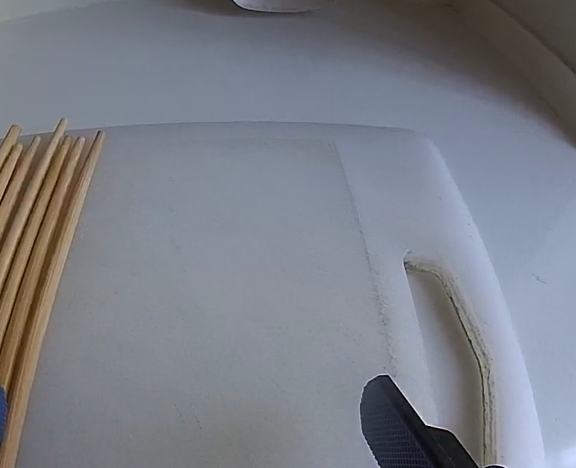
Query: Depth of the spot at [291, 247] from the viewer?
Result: About 0.181m.
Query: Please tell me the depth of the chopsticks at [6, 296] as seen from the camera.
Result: About 0.144m.
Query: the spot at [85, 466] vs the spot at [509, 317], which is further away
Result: The spot at [509, 317].
